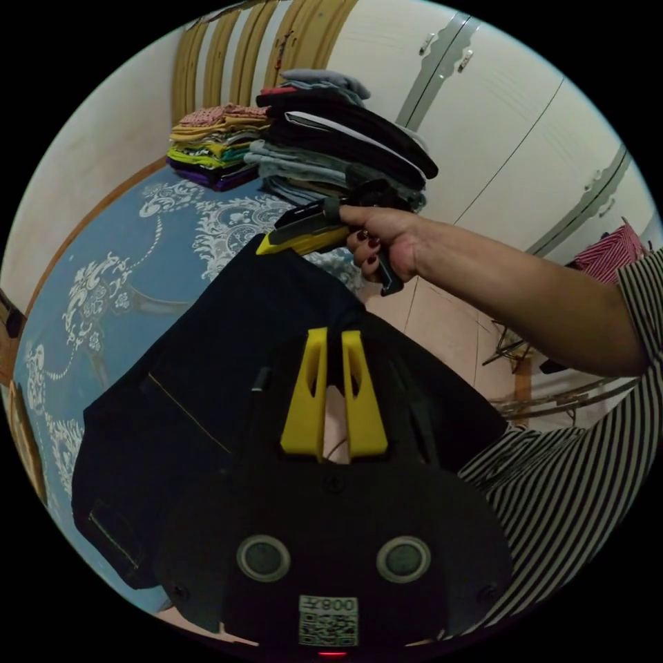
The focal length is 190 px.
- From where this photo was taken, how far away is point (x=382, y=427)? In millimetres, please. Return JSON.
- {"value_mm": 67}
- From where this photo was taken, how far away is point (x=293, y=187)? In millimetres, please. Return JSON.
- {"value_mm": 366}
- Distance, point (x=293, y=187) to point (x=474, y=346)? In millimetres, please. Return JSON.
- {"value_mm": 1328}
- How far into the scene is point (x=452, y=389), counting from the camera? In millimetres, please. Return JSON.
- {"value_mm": 219}
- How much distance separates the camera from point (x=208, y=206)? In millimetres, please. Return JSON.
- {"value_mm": 348}
